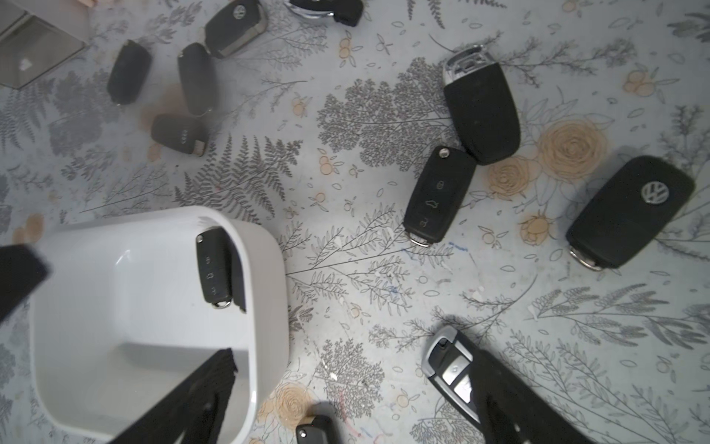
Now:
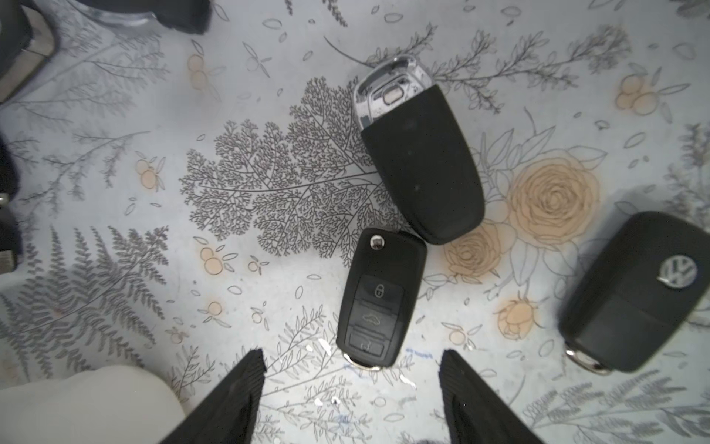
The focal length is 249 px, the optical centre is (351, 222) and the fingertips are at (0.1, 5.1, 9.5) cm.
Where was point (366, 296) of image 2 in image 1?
[430, 188]
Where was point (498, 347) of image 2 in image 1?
[518, 250]
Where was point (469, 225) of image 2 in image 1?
[510, 152]
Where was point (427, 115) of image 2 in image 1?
[490, 79]
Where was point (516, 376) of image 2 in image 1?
[530, 274]
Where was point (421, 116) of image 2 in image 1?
[486, 79]
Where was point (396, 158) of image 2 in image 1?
[465, 102]
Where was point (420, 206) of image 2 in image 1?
[477, 136]
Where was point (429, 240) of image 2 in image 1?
[479, 160]
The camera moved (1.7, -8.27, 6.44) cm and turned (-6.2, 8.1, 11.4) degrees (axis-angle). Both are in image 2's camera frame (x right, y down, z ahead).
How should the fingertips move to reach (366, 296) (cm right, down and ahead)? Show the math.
Match in image 1: (430, 188)
Lens distortion: small
Without the rotation = (430, 188) rotated by (6.2, -8.1, -11.4) degrees = (384, 150)
Parallax in y = 150 - 296 = -146 px
Pixels from centre = 150 - 222 = -72 px
Depth = (focal length · move down - pixels from centre · move ahead) / parallax = (249 · (-8.27) - (-72) · 6.44) / (-146) = (-2059.23 - (-463.68)) / (-146) = -1595.55 / (-146) = 10.9 cm
Right of the camera ≈ 0.7 cm
Down from the camera ≈ 3.0 cm
From the fingertips = (right, down, depth) - fingertips = (0.7, 3.0, 10.9) - (0.1, 5.1, 9.5) = (0.6, -2.1, 1.4) cm
Would the fingertips close on that exact spot? no
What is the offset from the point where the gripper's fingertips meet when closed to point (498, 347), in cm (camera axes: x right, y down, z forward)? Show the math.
Match in image 1: (518, 250)
Lens distortion: small
Without the rotation = (518, 250) rotated by (6.2, -8.1, -11.4) degrees = (471, 194)
Parallax in y = 194 - 347 = -153 px
Pixels from centre = 194 - 222 = -28 px
Depth = (focal length · move down - pixels from centre · move ahead) / parallax = (249 · (-8.27) - (-28) · 6.44) / (-153) = (-2059.23 - (-180.32)) / (-153) = -1878.91 / (-153) = 12.3 cm
Right of the camera ≈ 7.3 cm
Down from the camera ≈ 5.8 cm
From the fingertips = (right, down, depth) - fingertips = (7.3, 5.8, 12.3) - (0.1, 5.1, 9.5) = (7.2, 0.7, 2.8) cm
Would the fingertips close on that exact spot? no
